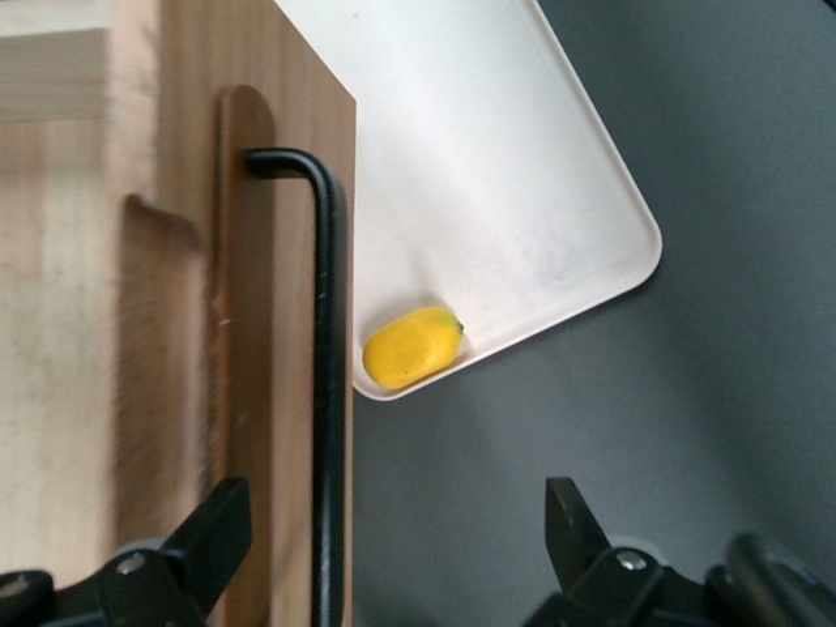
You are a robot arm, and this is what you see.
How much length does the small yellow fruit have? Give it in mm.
80 millimetres.
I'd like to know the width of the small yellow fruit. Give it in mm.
49 millimetres.
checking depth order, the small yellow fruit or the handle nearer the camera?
The handle.
